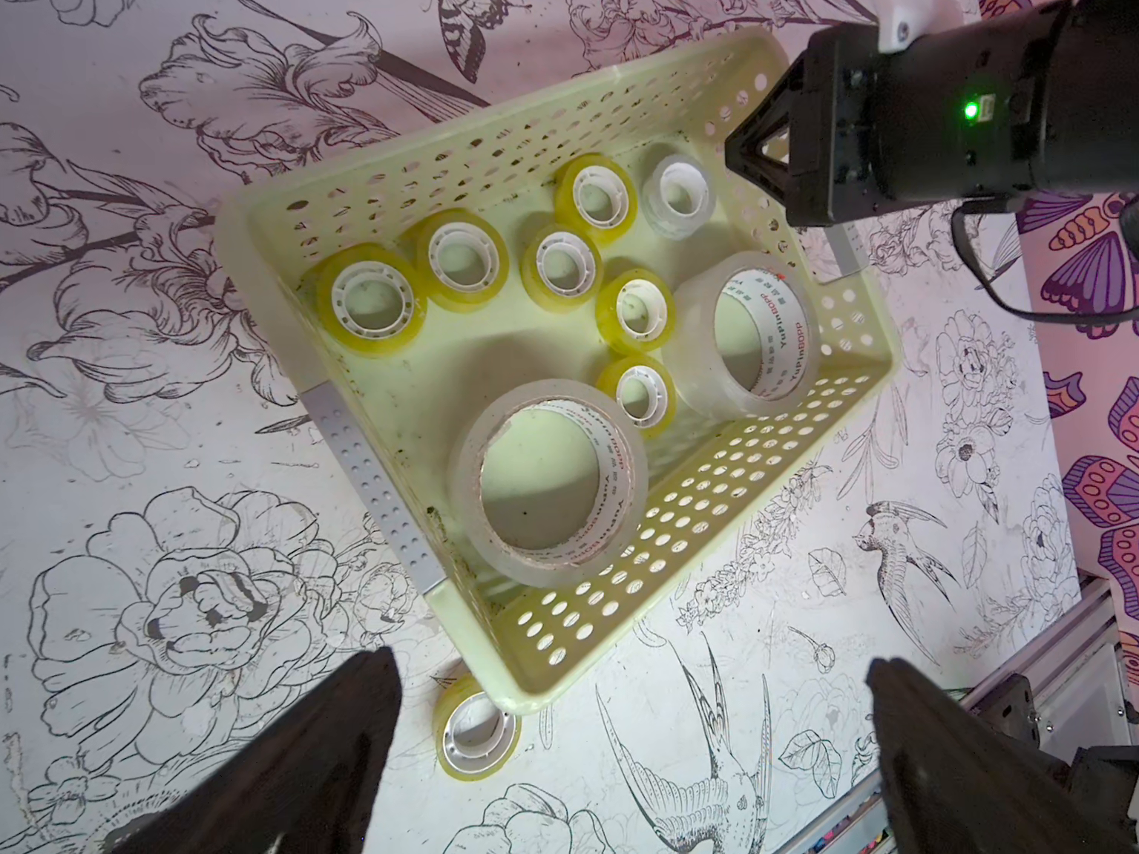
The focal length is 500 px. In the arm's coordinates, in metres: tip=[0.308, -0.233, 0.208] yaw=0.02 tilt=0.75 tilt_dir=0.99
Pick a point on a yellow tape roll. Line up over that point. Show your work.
Yellow tape roll: at (455, 237)
Going straight down, the gripper lands at: (462, 548)
Gap right in the picture ≈ -0.011 m
Gap up in the picture ≈ 0.154 m
Picture right, in the arm's axes = (cos(yaw), sin(yaw)) = (cos(0.02), sin(0.02)) = (1.000, 0.020)
Picture up, in the arm's axes = (-sin(yaw), cos(yaw)) = (-0.020, 1.000)
Move = gap right × picture right + gap up × picture up = -0.011 × (1.000, 0.020) + 0.154 × (-0.020, 1.000) = (-0.014, 0.154) m
Goal = tip + move = (0.308, -0.233) + (-0.014, 0.154) = (0.294, -0.079) m
Length of the move = √((-0.014)² + 0.154²) = 0.155 m
Lined up before moving (within 0.02 m)? 0.155 ≥ 0.02, so no
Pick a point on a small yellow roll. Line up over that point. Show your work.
Small yellow roll: at (593, 175)
Going straight down, the gripper lands at: (462, 548)
Gap right in the picture ≈ 0.065 m
Gap up in the picture ≈ 0.202 m
Picture right, in the arm's axes = (cos(yaw), sin(yaw)) = (cos(0.02), sin(0.02)) = (1.000, 0.020)
Picture up, in the arm's axes = (-sin(yaw), cos(yaw)) = (-0.020, 1.000)
Move = gap right × picture right + gap up × picture up = 0.065 × (1.000, 0.020) + 0.202 × (-0.020, 1.000) = (0.061, 0.203) m
Goal = tip + move = (0.308, -0.233) + (0.061, 0.203) = (0.369, -0.030) m
Length of the move = √(0.061² + 0.203²) = 0.212 m
Lined up before moving (within 0.02 m)? 0.212 ≥ 0.02, so no
